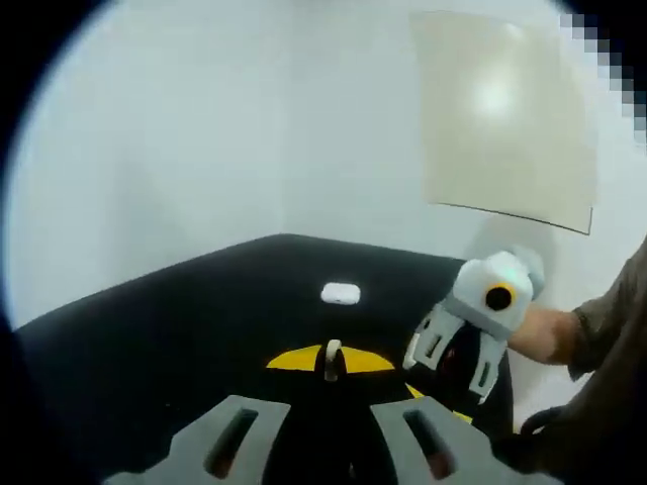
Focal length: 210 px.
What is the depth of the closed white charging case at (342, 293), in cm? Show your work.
Physical size ~ 6.2 cm
Endpoints: (321, 292), (360, 295)
Size in pixels = sqrt((360 - 321)**2 + (295 - 292)**2) = 39 px
Depth = focal length * physical size / size in pixels = 210 * 6.2 / 39 = 33.4 cm
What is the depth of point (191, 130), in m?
0.42
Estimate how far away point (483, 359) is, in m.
0.13
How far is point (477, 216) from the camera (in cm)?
48.5
